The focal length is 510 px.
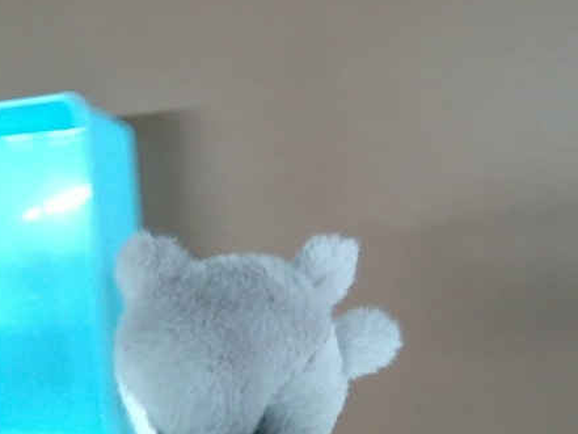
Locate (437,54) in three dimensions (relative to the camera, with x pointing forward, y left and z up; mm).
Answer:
(401, -111, 122)

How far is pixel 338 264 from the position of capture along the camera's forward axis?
0.175 meters

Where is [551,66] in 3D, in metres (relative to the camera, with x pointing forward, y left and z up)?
(0.394, -0.190, 0.109)

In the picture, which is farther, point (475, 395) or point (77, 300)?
point (77, 300)

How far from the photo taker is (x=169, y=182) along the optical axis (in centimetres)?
42.6

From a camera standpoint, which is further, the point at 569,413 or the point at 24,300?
the point at 24,300

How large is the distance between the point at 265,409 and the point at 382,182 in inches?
11.87

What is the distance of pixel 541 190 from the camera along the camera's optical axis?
0.399 m

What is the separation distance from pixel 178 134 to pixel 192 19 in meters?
0.093

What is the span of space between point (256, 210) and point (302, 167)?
51 mm

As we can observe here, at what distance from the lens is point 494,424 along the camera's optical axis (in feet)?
1.355

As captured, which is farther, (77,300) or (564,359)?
(77,300)

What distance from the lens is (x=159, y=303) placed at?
0.458 feet

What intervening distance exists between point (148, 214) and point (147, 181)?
2.8cm

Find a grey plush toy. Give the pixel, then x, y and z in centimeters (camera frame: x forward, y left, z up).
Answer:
(235, 352), at (12.8, 1.4, -3.5)

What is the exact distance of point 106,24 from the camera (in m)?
0.424

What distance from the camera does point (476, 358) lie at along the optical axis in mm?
412

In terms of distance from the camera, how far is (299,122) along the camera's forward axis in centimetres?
41.4
